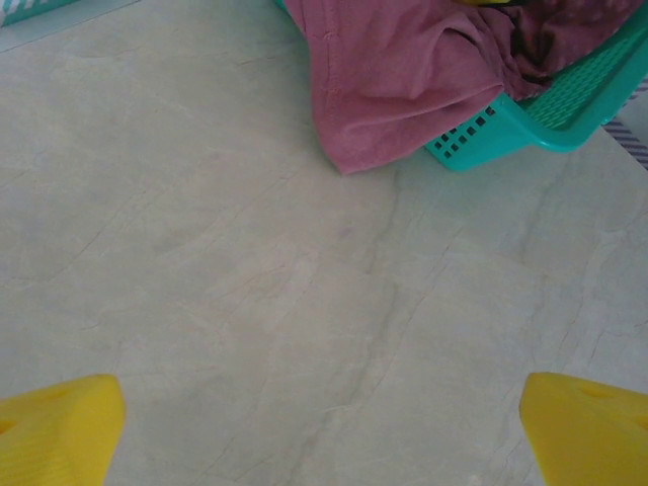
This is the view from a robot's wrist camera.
the point at (484, 240) z-depth: 326 mm.
distance camera to the point at (150, 34): 312 mm.
distance from camera to the point at (379, 223): 306 mm.
extra camera distance the point at (355, 135) compared to the point at (22, 344): 51 mm.
